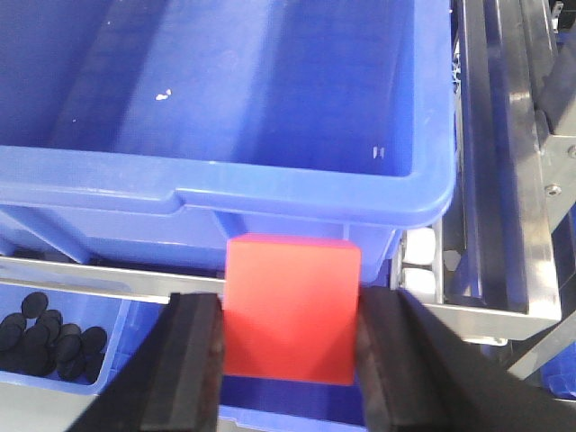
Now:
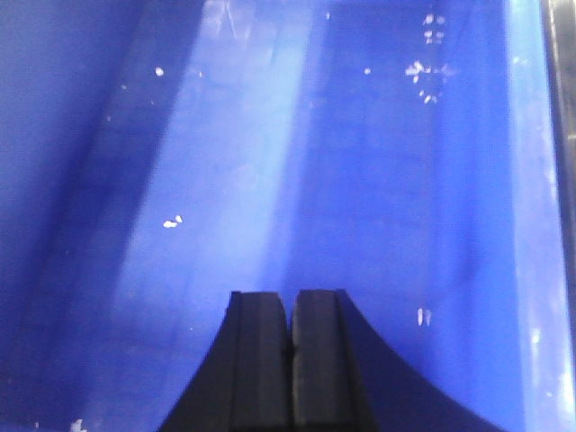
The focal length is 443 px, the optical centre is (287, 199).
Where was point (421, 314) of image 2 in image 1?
[376, 150]
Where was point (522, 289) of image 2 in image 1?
[416, 10]
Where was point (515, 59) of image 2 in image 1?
out of view
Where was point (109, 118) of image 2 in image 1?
[109, 22]
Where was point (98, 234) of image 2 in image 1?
[99, 106]
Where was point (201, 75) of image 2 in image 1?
out of view
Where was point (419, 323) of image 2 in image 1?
[374, 157]
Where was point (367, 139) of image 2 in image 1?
[333, 27]
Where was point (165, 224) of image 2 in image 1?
[157, 97]
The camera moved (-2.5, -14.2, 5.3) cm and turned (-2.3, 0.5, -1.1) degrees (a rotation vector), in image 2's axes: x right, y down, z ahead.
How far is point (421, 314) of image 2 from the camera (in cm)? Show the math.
Same point in image 1: (376, 150)
Lens distortion: small
Without the rotation = (376, 150) rotated by (2.3, -0.5, 1.1) degrees = (374, 134)
Parallax in y = 134 − 314 = -180 px
Pixels from centre = 134 − 199 = -65 px
Depth = (focal length × move down − pixels from centre × move ahead) / parallax = (443 × (-14.2) − (-65) × 5.3) / (-180) = (-6290.6 − (-344.5)) / (-180) = -5946.1 / (-180) = 33.0 cm
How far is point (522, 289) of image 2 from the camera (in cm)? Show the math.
Same point in image 1: (416, 10)
Lens distortion: small
Without the rotation = (416, 10) rotated by (2.3, -0.5, 1.1) degrees = (418, -8)
Parallax in y = -8 − 289 = -297 px
Pixels from centre = -8 − 199 = -207 px
Depth = (focal length × move down − pixels from centre × move ahead) / parallax = (443 × (-14.2) − (-207) × 5.3) / (-297) = (-6290.6 − (-1097.1)) / (-297) = -5193.5 / (-297) = 17.5 cm
